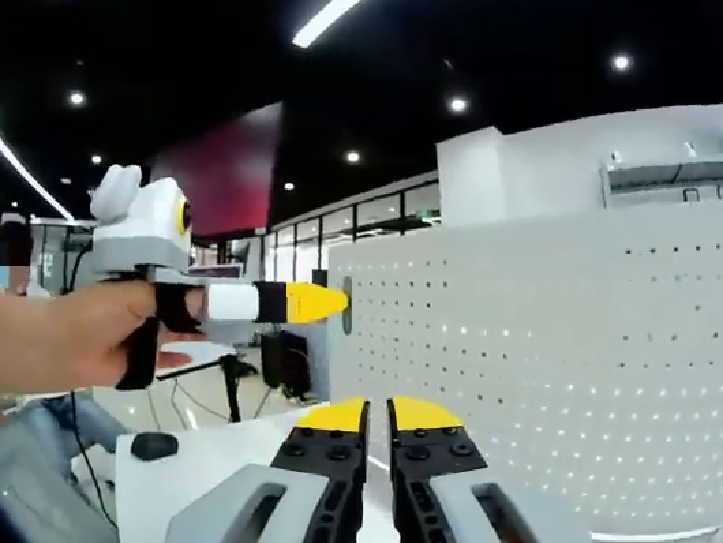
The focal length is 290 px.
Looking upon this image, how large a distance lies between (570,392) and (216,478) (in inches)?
19.32

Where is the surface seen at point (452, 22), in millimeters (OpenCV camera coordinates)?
(697, -2013, 1589)

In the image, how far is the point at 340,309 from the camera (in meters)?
0.20

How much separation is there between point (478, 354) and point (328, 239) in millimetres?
5224

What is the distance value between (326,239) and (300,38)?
4190 millimetres

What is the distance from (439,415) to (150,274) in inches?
6.66

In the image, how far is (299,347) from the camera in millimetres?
2539

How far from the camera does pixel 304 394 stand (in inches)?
96.17

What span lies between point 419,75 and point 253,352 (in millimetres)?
4067

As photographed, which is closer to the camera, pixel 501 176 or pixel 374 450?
pixel 374 450

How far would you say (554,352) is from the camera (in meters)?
0.22

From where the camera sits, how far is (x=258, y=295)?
163 mm

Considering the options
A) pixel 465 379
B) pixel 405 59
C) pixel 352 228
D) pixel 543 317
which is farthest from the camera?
pixel 352 228

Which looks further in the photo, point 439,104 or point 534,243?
point 439,104

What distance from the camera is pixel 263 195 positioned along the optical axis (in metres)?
0.63

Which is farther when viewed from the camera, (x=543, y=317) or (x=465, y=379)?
(x=465, y=379)

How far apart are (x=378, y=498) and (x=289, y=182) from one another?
203.53 inches

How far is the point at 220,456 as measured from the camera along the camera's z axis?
387 millimetres

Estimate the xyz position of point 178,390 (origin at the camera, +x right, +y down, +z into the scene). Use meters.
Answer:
(-1.717, 1.111, 2.120)

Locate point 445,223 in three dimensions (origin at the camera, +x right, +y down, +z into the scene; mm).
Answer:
(845, -489, 2802)

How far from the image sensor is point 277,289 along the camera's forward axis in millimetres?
172

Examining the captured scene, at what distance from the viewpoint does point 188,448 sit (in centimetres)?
38.6

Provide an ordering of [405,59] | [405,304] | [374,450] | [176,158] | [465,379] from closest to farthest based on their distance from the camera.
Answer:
1. [465,379]
2. [405,304]
3. [374,450]
4. [176,158]
5. [405,59]
